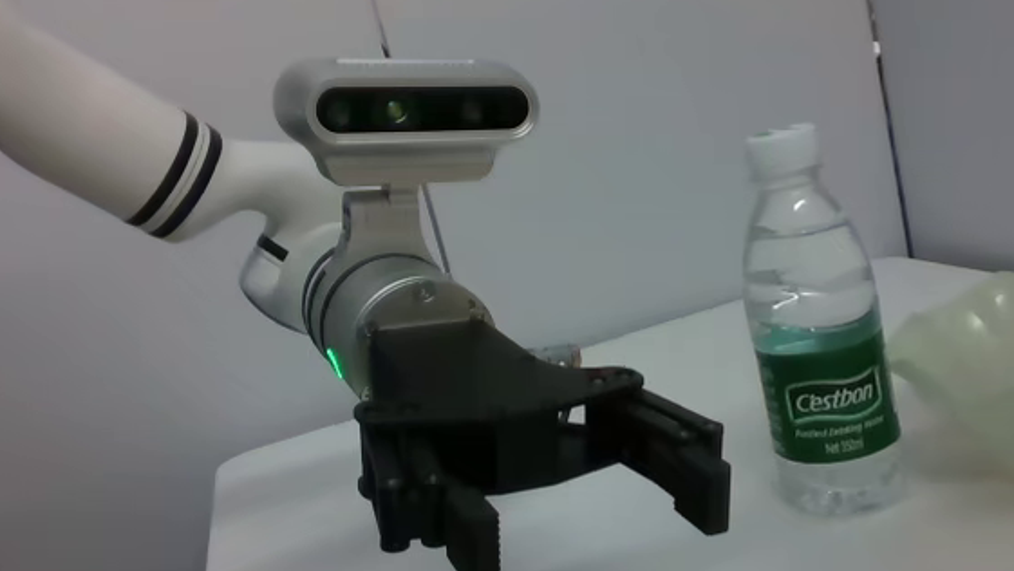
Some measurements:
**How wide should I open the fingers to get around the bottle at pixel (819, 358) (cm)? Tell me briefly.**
A gripper closing on the bottle at pixel (819, 358) needs an opening of about 5.8 centimetres.

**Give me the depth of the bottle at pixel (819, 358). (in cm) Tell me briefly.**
From the viewpoint of this photo, the bottle at pixel (819, 358) is 48.6 centimetres away.

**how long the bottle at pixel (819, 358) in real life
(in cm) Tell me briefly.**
At its longest, the bottle at pixel (819, 358) measures roughly 17.6 centimetres.

